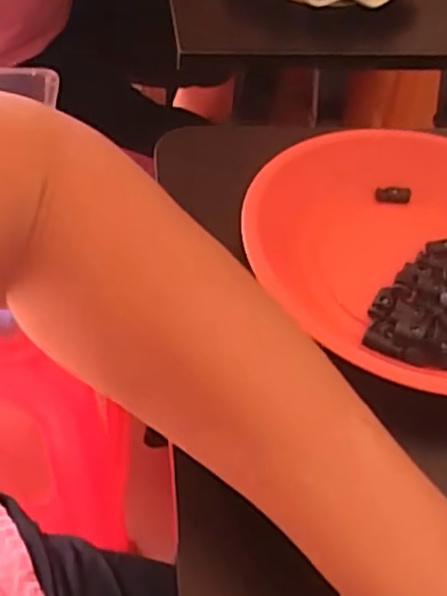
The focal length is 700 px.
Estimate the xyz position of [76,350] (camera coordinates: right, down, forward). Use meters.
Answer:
(-0.060, 0.021, 0.284)

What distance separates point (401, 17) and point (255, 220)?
292mm

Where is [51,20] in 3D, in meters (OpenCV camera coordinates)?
(-0.230, -0.370, 0.909)

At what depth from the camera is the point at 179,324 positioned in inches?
9.98

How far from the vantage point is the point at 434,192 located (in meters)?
0.442

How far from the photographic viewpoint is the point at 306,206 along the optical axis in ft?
1.398

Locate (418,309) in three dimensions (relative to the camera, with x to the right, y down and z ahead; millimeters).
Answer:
(101, 5, 375)

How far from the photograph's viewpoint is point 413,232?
1.438 ft

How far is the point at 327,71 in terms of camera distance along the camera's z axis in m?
0.575

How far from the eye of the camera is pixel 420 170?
44.5 cm

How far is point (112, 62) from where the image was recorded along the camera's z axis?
95.7 cm

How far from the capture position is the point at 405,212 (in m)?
0.441

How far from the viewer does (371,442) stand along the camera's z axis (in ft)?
0.820
